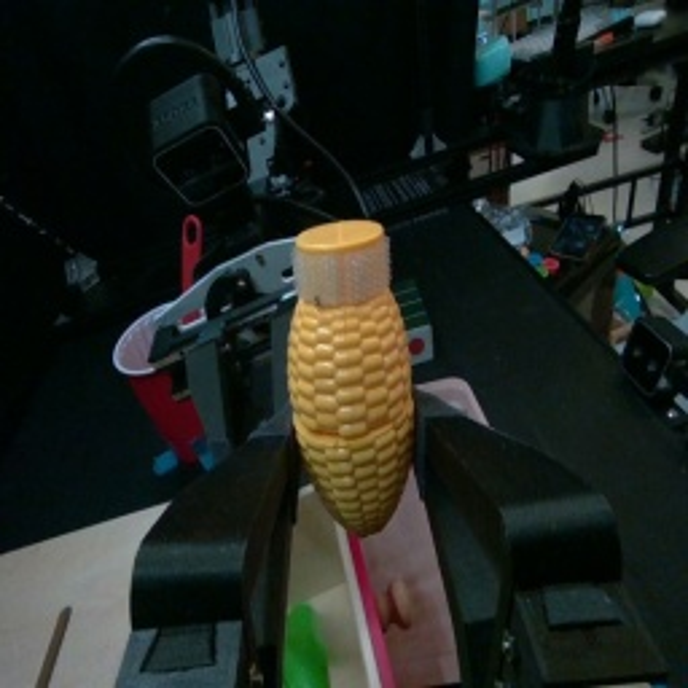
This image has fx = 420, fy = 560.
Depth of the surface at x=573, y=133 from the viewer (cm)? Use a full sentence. The depth of the surface at x=573, y=133 is 70.8 cm.
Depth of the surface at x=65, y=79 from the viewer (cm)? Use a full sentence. The depth of the surface at x=65, y=79 is 68.6 cm.
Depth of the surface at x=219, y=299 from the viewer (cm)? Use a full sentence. The depth of the surface at x=219, y=299 is 23.6 cm.
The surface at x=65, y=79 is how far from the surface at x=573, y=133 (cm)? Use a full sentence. The distance from the surface at x=573, y=133 to the surface at x=65, y=79 is 84.9 cm.
